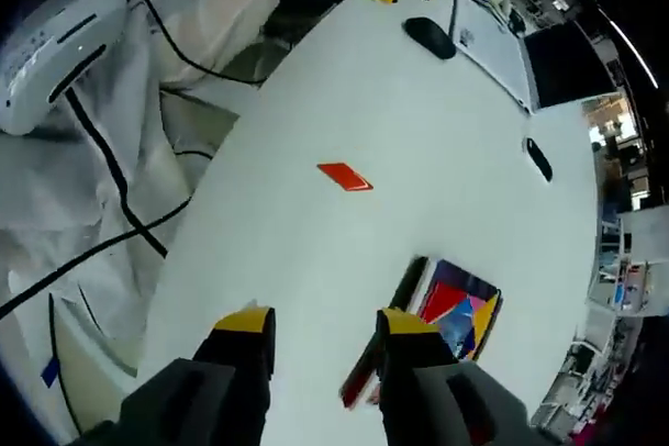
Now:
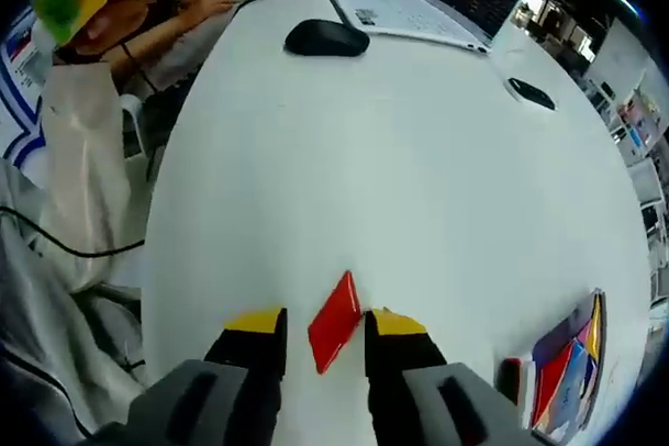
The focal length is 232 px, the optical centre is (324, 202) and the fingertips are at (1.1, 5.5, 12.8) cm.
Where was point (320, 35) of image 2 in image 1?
[427, 31]
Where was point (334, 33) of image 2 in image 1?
[437, 35]
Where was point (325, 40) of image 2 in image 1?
[429, 37]
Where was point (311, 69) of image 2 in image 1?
[409, 50]
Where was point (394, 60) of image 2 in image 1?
[462, 79]
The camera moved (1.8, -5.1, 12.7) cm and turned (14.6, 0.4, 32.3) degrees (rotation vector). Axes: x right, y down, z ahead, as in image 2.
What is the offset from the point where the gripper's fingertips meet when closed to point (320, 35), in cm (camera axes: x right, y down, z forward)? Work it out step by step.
Match in image 1: (427, 31)
Lens distortion: too large to triangulate
Estimated depth: about 21.7 cm
Right of the camera: about -0.5 cm
Down from the camera: about -19.3 cm
From the fingertips = (right, down, depth) - fingertips = (-0.5, -19.3, 21.7) - (1.1, 5.5, 12.8) = (-1.6, -24.8, 8.9) cm
Between the fingers? no
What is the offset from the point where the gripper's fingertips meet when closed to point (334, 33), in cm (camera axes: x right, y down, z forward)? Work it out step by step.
Match in image 1: (437, 35)
Lens distortion: too large to triangulate
Estimated depth: about 21.6 cm
Right of the camera: about 1.1 cm
Down from the camera: about -19.6 cm
From the fingertips = (right, down, depth) - fingertips = (1.1, -19.6, 21.6) - (1.1, 5.5, 12.8) = (0.0, -25.1, 8.8) cm
Between the fingers? no
